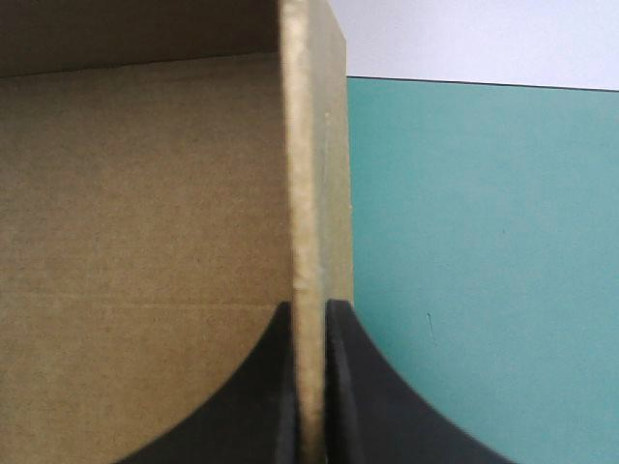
Which is nearer in depth, pixel (276, 280) or pixel (225, 449)?
Answer: pixel (225, 449)
If I'm looking through this camera, how far away is pixel (534, 30), in centimeters? Roughly is fine. Digits only.
Answer: 43
Tell me the distance from the viewpoint to pixel (228, 322). I need it in centimeters. Roughly is fine. Digits only.
Answer: 17
